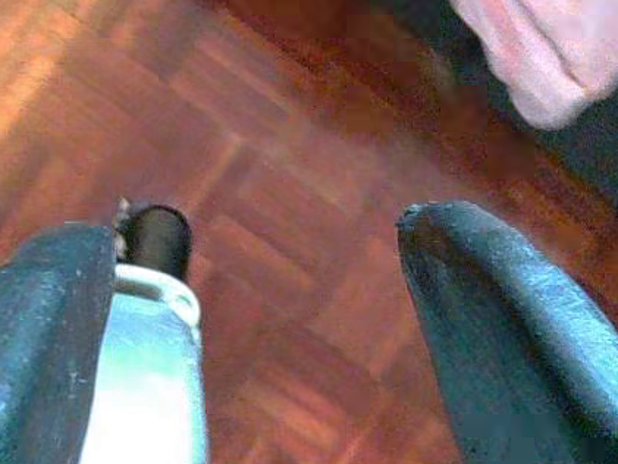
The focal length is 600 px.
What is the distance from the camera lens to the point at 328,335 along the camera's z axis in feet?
2.22

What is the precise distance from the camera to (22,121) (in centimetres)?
57.9

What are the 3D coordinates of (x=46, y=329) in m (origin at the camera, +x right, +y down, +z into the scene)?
(-0.029, 0.011, 0.062)

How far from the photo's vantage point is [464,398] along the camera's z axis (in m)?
0.08

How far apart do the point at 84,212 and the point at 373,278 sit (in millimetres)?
330

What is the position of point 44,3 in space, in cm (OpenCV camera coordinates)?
(-27.7, -23.9, 57.2)

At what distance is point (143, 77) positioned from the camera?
59.4 cm

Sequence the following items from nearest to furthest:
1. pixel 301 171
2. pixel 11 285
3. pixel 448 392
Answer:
pixel 11 285 < pixel 448 392 < pixel 301 171

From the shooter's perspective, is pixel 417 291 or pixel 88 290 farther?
pixel 417 291

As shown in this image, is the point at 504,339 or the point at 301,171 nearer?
the point at 504,339

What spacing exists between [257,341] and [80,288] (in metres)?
0.60

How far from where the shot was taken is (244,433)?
2.196 ft

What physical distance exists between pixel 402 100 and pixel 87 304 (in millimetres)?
621

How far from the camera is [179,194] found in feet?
2.05

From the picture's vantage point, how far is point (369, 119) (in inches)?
25.89

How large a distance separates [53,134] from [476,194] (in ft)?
1.56

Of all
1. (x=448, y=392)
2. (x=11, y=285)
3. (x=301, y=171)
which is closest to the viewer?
(x=11, y=285)

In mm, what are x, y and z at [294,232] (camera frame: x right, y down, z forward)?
(-18, 0, 651)

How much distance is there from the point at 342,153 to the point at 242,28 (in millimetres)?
175

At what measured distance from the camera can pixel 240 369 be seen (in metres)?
0.66

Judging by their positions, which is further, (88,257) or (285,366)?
(285,366)

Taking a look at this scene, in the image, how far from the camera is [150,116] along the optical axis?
23.67 inches

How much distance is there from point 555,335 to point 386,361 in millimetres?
648
